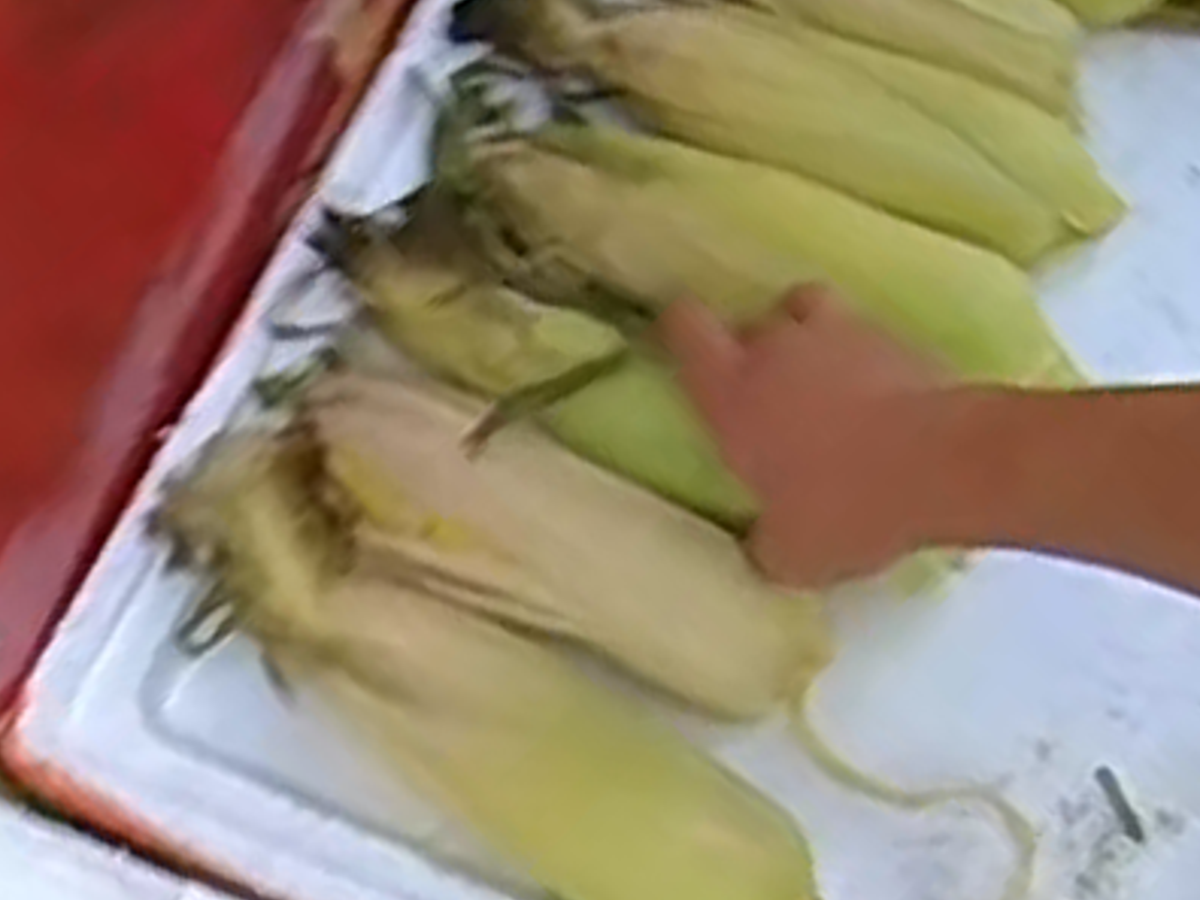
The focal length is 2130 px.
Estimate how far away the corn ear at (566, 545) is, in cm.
71.7
